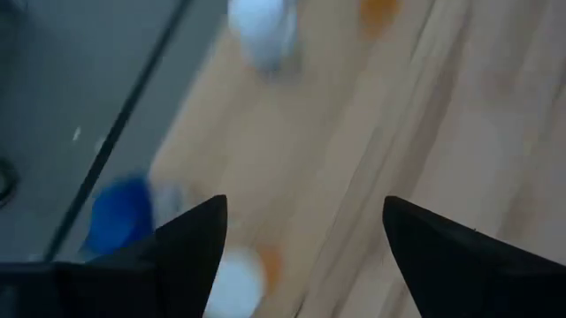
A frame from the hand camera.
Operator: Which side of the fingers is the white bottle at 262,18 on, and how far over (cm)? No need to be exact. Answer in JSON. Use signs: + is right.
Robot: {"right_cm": -3}
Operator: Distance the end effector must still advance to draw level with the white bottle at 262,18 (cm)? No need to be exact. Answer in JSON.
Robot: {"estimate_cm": 15}
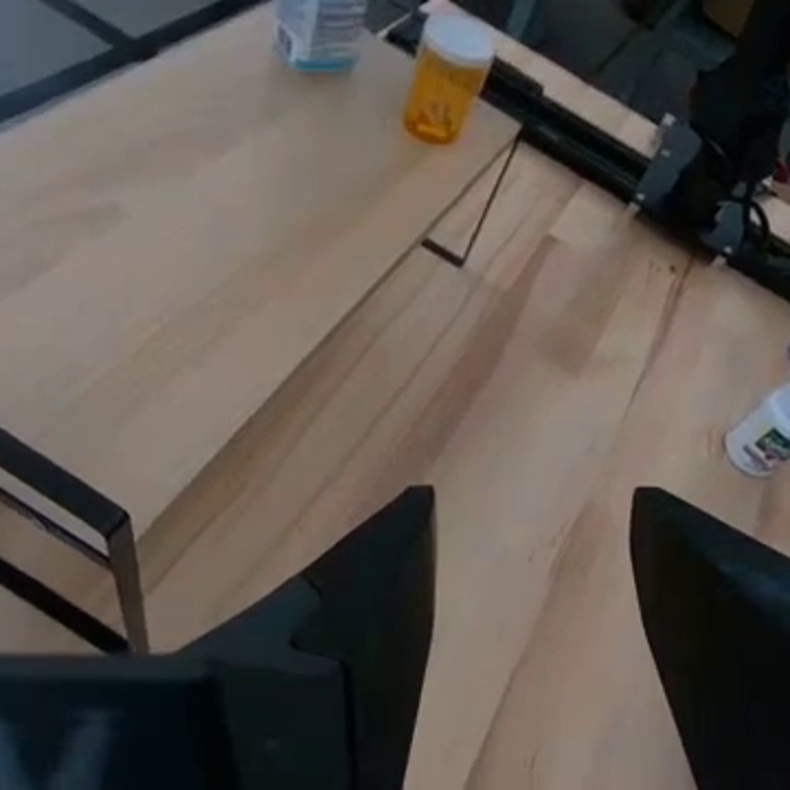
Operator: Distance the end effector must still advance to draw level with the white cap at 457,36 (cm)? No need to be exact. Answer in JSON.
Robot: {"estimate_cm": 38}
